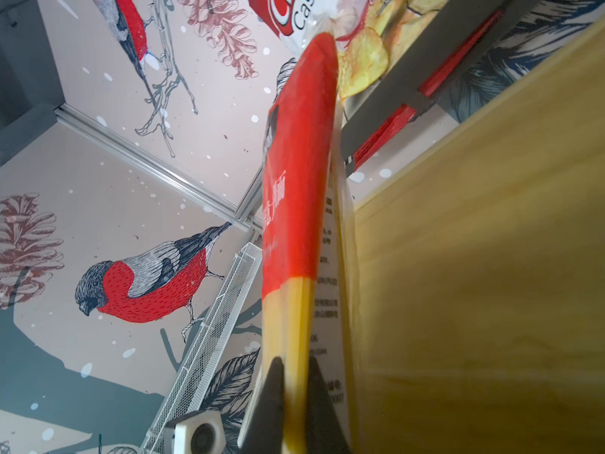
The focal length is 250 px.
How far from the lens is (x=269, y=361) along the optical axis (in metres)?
0.092

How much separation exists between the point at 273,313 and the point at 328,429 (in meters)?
0.038

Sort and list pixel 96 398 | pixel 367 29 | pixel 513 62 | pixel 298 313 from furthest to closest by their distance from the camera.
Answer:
1. pixel 96 398
2. pixel 513 62
3. pixel 367 29
4. pixel 298 313

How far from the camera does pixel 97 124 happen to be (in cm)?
66.3

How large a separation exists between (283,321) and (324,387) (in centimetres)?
2.1

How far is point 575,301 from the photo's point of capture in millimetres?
83

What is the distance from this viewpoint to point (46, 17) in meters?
0.484

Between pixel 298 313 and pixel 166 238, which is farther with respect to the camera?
pixel 166 238

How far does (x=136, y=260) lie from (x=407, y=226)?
681 millimetres

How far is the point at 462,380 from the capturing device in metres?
0.100

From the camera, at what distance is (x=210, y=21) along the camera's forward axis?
41.4 centimetres

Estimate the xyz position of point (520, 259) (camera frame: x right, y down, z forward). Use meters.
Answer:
(0.084, 0.012, 0.102)

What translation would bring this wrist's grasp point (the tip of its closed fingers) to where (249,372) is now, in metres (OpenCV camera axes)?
(-0.137, 0.308, 0.575)

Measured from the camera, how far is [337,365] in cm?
8.7

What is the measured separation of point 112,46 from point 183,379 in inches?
26.27

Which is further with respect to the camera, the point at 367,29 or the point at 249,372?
the point at 249,372

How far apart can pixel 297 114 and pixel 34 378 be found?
0.722m

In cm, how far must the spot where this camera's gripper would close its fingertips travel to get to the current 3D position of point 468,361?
6.8

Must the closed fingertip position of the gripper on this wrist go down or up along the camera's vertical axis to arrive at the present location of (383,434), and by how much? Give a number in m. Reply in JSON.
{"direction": "down", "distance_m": 0.038}

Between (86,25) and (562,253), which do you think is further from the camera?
(86,25)

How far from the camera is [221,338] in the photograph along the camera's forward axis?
0.591 metres

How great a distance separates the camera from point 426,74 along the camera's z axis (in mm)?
234

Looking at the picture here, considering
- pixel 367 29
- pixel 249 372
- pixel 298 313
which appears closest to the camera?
pixel 298 313

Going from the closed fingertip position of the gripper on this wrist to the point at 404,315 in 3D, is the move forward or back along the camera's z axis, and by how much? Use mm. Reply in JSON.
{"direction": "forward", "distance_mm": 43}

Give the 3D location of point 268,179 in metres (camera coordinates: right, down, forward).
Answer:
(-0.015, -0.020, 0.113)

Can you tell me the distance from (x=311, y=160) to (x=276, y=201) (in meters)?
0.020

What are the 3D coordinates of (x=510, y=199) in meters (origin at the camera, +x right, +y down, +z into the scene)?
(0.092, -0.011, 0.117)
